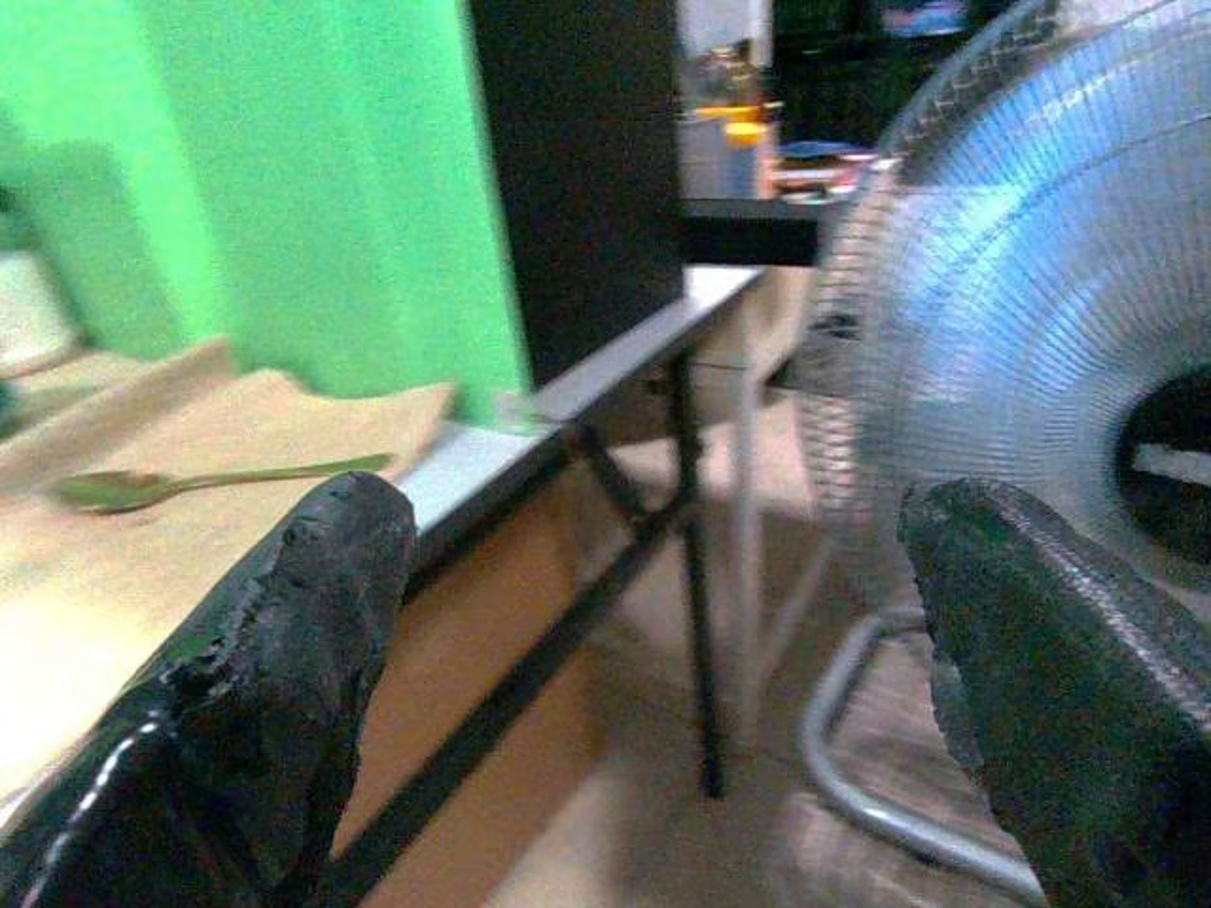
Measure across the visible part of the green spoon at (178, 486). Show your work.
Physical size ≈ 18.7 cm
Opposite edges: (57, 497), (382, 470)
Size in the image = √((382 − 57)² + (497 − 470)²) = 326 px
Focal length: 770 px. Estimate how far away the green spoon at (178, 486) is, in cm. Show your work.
Depth = focal length × physical size / size in the image = 770 × 18.7 / 326 = 44.2 cm
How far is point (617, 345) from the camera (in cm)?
54.1
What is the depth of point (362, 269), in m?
0.437
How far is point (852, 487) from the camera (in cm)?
43.4
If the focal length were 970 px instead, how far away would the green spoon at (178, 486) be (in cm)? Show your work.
Depth = focal length × physical size / size in the image = 970 × 18.7 / 326 = 55.6 cm
